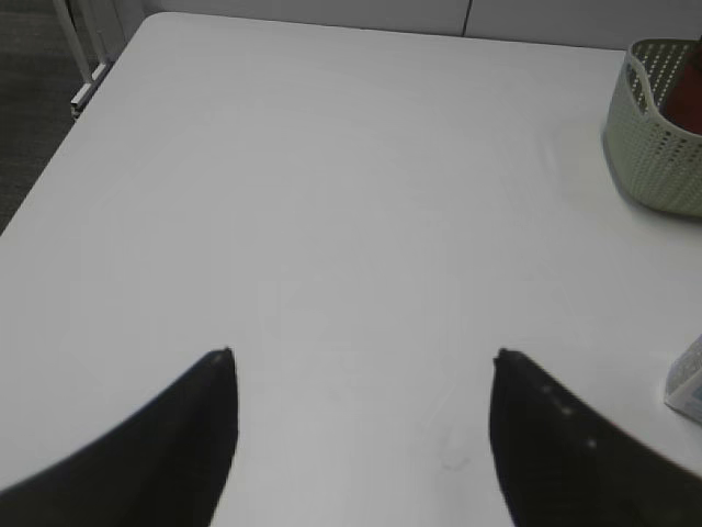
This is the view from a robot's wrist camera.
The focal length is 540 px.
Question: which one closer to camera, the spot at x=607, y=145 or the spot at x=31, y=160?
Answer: the spot at x=607, y=145

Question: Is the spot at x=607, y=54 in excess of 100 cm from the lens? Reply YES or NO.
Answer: NO

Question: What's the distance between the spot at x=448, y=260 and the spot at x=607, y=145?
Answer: approximately 24.5 cm

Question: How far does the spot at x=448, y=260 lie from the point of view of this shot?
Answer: approximately 44.7 cm

